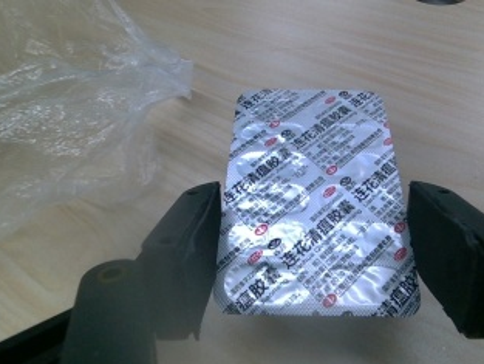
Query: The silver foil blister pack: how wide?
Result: Around 4.9 cm.
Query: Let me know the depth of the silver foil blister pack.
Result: Around 8.5 cm.
